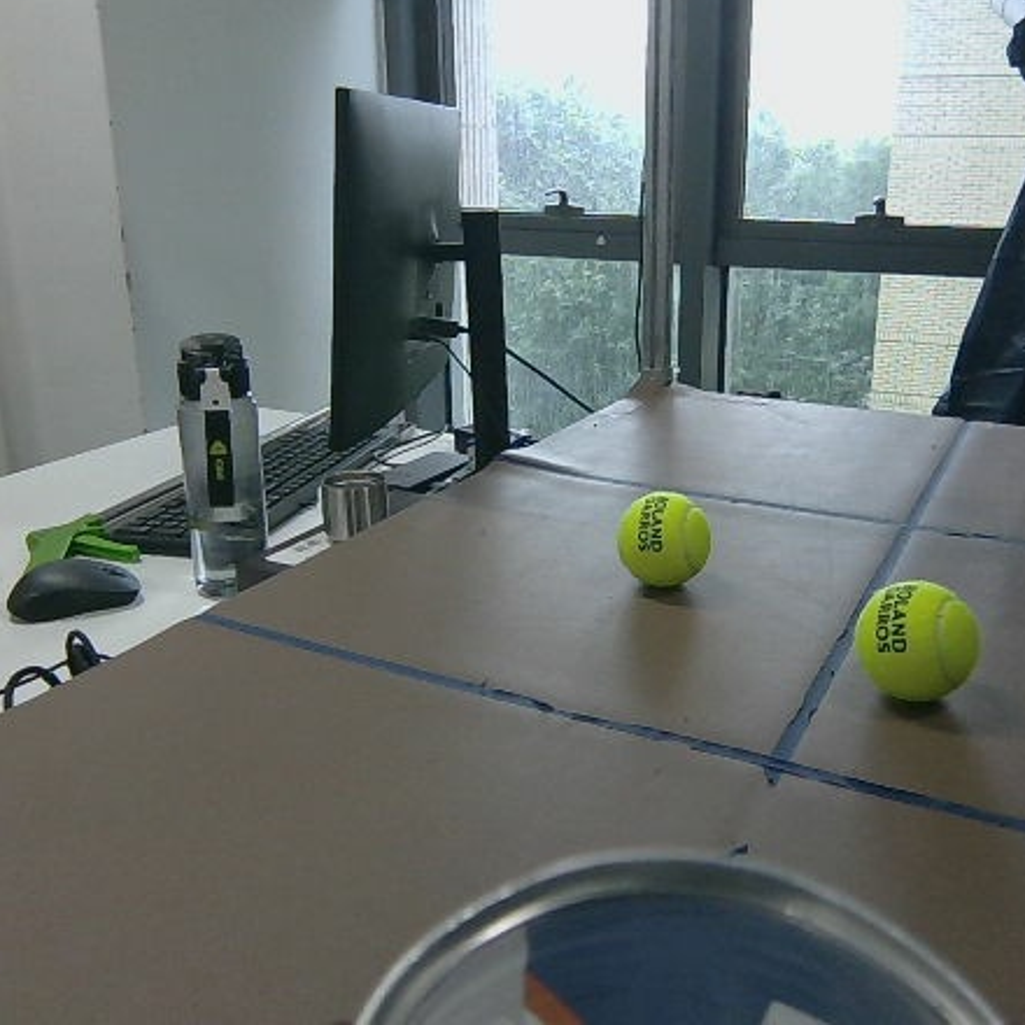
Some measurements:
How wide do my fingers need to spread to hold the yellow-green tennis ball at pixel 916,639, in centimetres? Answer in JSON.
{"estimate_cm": 6.8}
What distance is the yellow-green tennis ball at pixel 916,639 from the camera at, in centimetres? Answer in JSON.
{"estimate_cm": 60.0}
